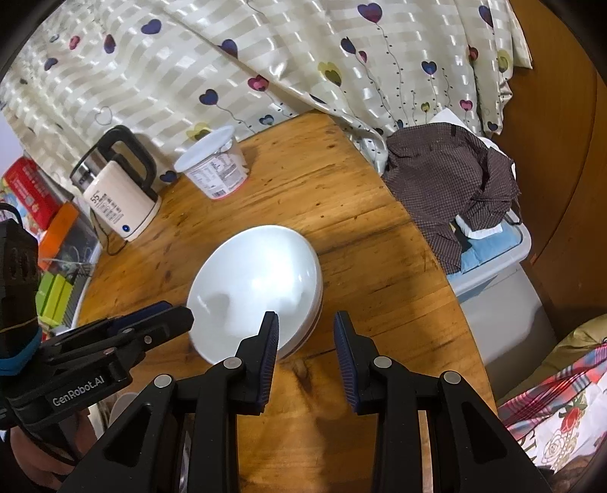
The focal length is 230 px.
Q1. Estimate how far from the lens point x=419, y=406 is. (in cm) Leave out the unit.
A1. 6.4

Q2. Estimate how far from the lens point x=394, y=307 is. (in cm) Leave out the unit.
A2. 17.3

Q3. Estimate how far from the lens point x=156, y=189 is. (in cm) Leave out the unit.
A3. 54.6

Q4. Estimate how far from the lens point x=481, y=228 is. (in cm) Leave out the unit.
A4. 44.4

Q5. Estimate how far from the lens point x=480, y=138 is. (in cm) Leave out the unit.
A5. 45.3

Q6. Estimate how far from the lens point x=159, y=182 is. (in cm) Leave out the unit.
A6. 53.4

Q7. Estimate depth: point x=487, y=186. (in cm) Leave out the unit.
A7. 36.7

